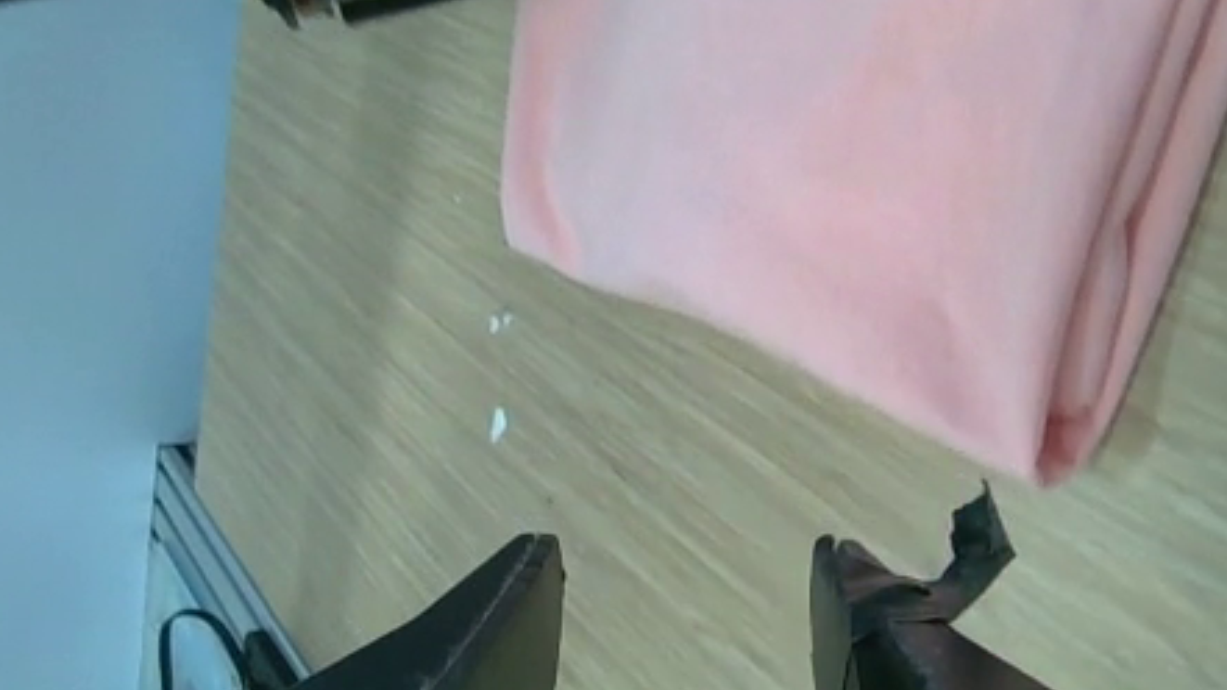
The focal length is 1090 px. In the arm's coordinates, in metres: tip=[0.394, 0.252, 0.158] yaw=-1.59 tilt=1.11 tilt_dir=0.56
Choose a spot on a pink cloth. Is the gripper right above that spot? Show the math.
Pink cloth: at (880, 68)
Where the gripper would land: (1156, 501)
Error right in the picture ~ -0.053 m
Error up in the picture ~ 0.101 m
Picture right, in the arm's axes = (cos(yaw), sin(yaw)) = (cos(-1.59), sin(-1.59)) = (-0.019, -1.000)
Picture up, in the arm's axes = (-sin(yaw), cos(yaw)) = (1.000, -0.019)
Move = error right * picture right + error up * picture up = -0.053 * (-0.019, -1.000) + 0.101 * (1.000, -0.019) = (0.102, 0.051) m
Goal = tip + move = (0.394, 0.252) + (0.102, 0.051) = (0.496, 0.303) m
Length of the move = sqrt(0.102**2 + 0.051**2) = 0.114 m
Lined up (within 0.02 m)? 0.114 >= 0.02, so no
